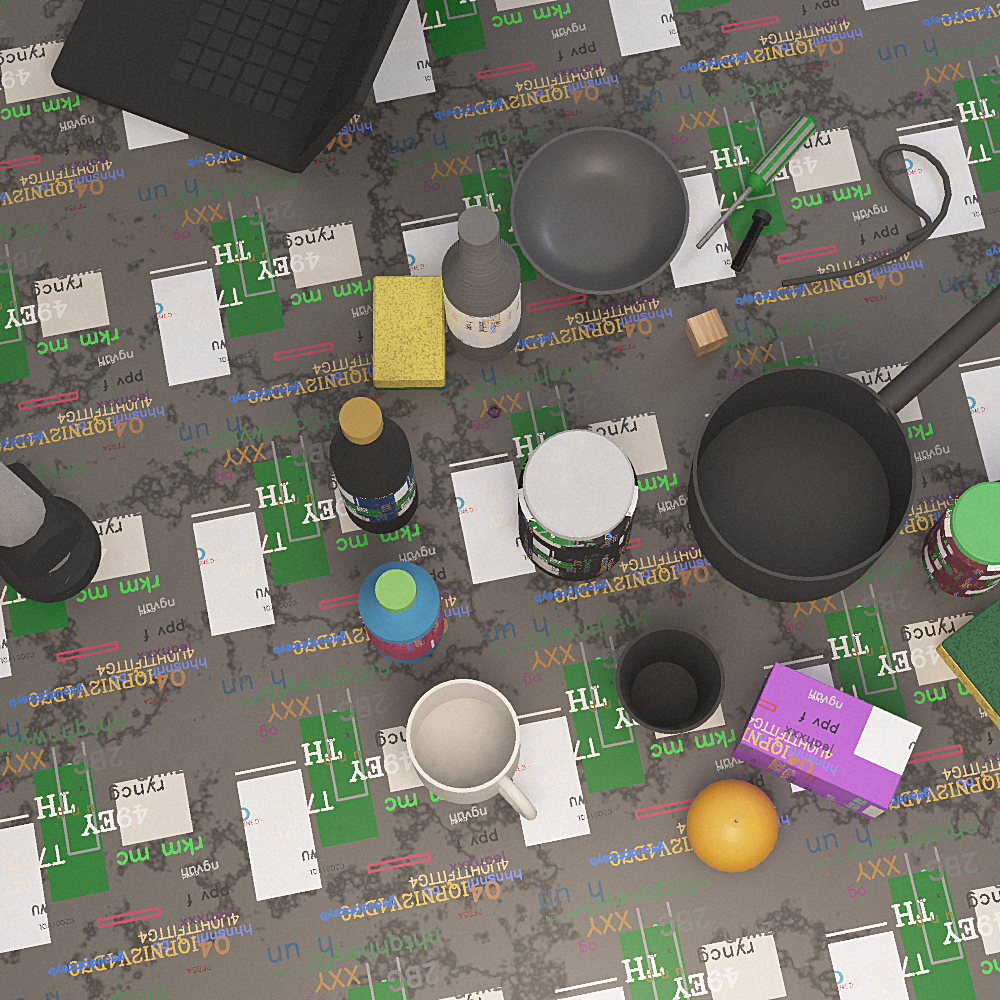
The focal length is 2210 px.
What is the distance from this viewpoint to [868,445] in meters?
1.777

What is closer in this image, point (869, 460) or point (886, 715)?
point (886, 715)

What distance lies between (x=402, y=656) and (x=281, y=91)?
49.5 cm

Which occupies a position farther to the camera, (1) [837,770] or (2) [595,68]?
(2) [595,68]

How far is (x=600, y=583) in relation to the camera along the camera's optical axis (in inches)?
69.11

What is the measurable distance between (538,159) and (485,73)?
0.107m

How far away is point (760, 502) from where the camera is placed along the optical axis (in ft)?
5.794

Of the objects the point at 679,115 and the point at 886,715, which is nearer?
the point at 886,715

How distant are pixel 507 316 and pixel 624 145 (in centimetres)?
20.9

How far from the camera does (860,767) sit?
1.639 metres

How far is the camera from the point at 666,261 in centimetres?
178.3

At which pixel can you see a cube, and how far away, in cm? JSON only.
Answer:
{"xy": [706, 332], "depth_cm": 177.9}

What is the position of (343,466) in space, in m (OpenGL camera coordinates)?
(-0.115, 0.025, -1.620)

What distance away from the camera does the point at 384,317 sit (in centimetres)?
178.1

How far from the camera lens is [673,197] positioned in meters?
1.809

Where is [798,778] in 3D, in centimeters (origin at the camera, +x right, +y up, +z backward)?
(22.7, -21.2, -168.0)

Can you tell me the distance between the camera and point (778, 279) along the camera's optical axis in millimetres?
1816

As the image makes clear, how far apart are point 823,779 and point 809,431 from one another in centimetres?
29.9
